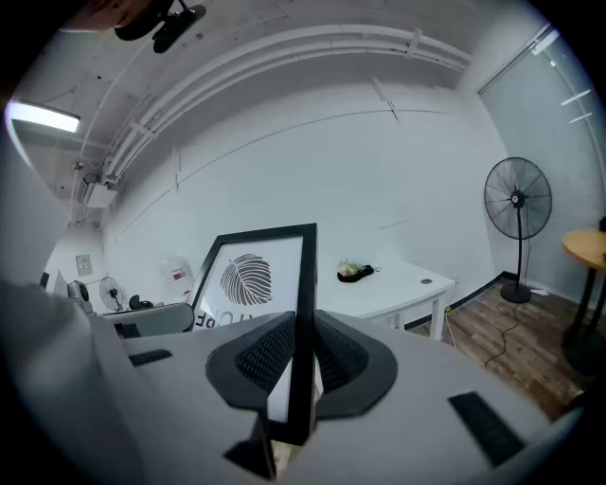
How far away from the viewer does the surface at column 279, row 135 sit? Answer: 46.2 inches
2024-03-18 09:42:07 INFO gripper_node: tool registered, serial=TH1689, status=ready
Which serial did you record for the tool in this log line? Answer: The serial recorded for the tool is TH1689.
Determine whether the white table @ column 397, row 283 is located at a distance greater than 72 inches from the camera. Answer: no
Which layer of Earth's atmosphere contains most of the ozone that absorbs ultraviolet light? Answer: The stratosphere
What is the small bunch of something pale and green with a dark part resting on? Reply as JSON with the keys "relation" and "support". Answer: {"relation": "on", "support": "white table"}
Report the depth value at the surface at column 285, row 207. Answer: 47.8 inches
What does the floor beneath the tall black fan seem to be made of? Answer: It seems to be made of brown wood or wood-look planks.
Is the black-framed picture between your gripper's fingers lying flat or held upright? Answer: Held upright
